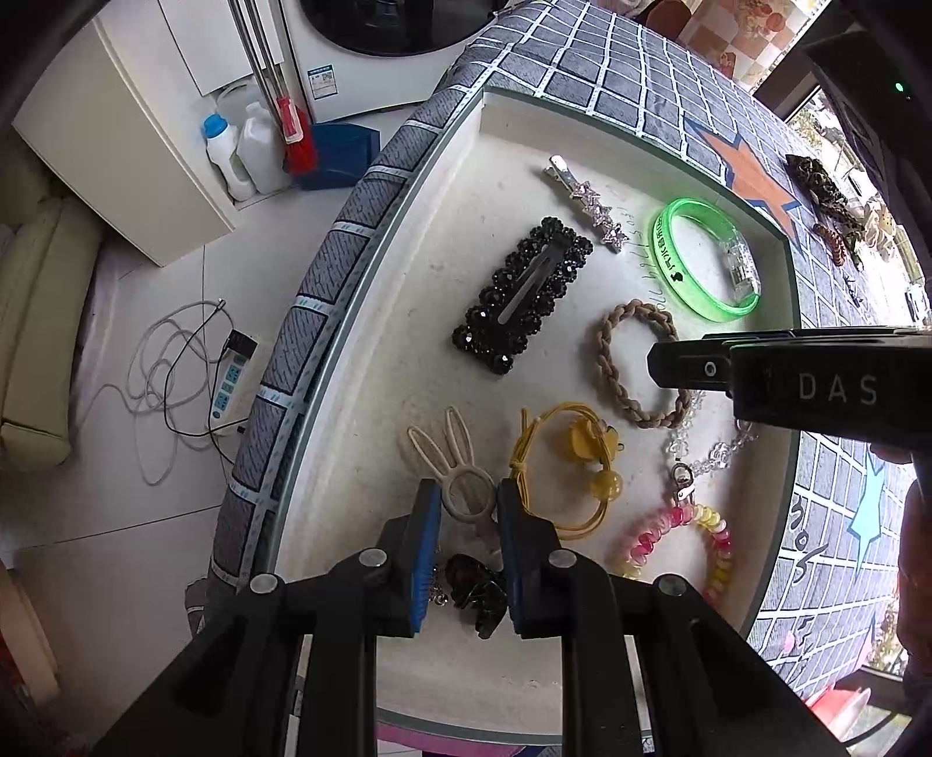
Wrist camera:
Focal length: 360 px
<question>Based on the image, is the black beaded clip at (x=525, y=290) more than 1 centimeter across? Answer in JSON.</question>
<answer>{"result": true}</answer>
<question>Considering the location of the silver charm at (x=581, y=190), what displacement along the camera's left/right, up/down and forward/back would the black beaded clip at (x=525, y=290) need to reach it? [centimeters] A rough figure will do. Positive means right and down and forward. Answer in JSON.</question>
<answer>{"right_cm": 3, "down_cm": -6, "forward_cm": 1}</answer>
